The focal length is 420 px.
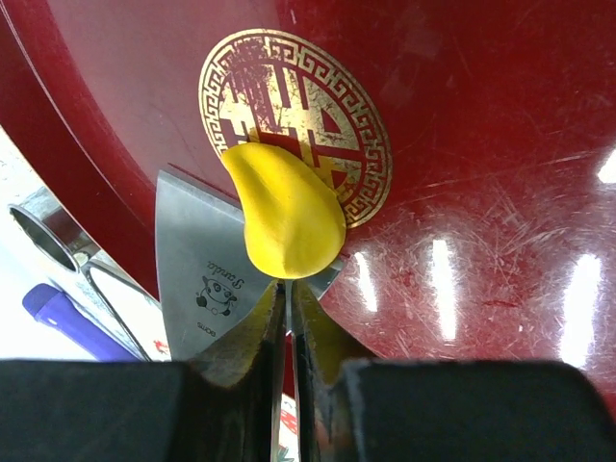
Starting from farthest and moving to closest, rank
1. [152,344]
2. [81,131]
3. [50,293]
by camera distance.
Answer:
[50,293]
[152,344]
[81,131]

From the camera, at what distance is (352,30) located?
0.316ft

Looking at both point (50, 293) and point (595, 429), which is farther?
point (50, 293)

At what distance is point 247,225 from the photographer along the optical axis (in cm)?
13.6

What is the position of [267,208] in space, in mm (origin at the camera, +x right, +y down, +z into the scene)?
(-13, -7, 131)

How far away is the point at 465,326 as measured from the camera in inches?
5.74

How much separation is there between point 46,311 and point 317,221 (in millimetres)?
535

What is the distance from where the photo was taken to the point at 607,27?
73mm

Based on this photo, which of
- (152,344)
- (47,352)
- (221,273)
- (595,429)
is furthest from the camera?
(47,352)

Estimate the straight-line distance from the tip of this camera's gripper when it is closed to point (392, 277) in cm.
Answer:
3.7

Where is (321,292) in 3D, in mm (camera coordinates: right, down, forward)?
(5, 23, 160)

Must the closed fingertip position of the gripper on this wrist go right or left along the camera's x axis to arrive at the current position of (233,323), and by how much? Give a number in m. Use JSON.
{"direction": "left", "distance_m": 0.025}

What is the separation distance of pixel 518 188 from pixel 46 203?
0.838ft

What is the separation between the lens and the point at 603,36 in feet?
0.24

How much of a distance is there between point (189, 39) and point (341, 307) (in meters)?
0.12

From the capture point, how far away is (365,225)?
138mm

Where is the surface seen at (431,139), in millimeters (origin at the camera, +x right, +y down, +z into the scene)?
(30, -23, 104)

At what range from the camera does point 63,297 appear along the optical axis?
1.772 ft

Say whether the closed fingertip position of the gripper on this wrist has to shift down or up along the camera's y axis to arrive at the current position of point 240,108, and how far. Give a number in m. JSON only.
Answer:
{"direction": "up", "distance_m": 0.059}

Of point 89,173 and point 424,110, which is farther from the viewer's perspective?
point 89,173

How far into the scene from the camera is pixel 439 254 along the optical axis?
129mm

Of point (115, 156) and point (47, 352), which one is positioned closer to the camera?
point (115, 156)

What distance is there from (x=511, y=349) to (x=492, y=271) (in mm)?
37

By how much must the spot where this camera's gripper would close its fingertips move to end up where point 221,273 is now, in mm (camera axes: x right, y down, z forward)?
(-29, -2, 22)

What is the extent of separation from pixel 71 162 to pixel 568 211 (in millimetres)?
218

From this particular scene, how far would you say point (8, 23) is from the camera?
165 millimetres
